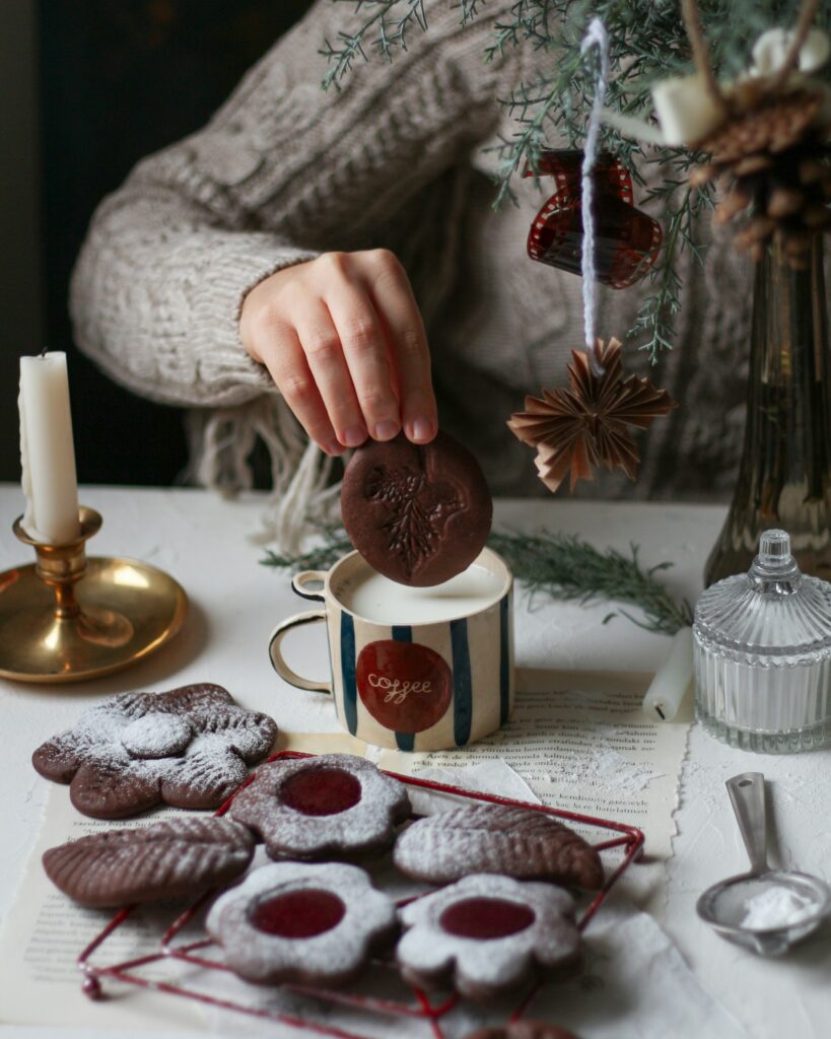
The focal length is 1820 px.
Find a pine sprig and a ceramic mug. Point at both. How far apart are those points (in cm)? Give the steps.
Pine sprig: at (548, 574), depth ≈ 99.7 cm
Ceramic mug: at (410, 652), depth ≈ 82.3 cm
Gap across the image ≈ 8.1 cm
Depth gap = 99.7 - 82.3 = 17.4 cm
Distance = √(gap across the image² + depth gap²) = √(8.1² + 17.4²) = 19.2 cm
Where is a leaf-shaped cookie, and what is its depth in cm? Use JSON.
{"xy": [496, 848], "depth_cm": 73.8}
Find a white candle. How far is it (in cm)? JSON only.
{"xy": [47, 448], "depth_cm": 91.0}
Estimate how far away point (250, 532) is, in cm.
108.6
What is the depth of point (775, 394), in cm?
86.9
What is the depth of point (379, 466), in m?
0.842
